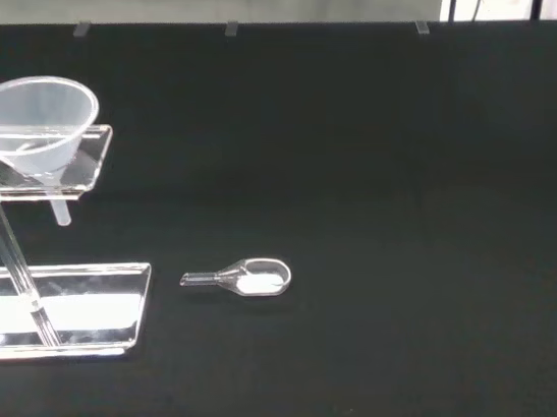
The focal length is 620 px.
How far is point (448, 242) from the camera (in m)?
0.666
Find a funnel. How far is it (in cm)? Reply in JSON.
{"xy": [46, 111], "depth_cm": 47.2}
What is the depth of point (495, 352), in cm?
56.5
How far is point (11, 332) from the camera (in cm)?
56.4
